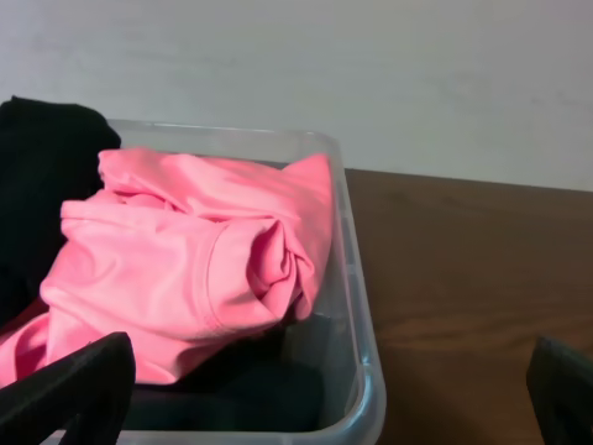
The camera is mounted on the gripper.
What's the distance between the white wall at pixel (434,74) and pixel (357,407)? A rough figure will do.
They're about 51 centimeters apart.
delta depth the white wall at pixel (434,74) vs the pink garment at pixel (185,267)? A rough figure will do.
Just about 36 centimeters.
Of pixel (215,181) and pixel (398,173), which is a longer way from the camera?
pixel (398,173)
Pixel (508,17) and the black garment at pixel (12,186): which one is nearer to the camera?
Looks like the black garment at pixel (12,186).
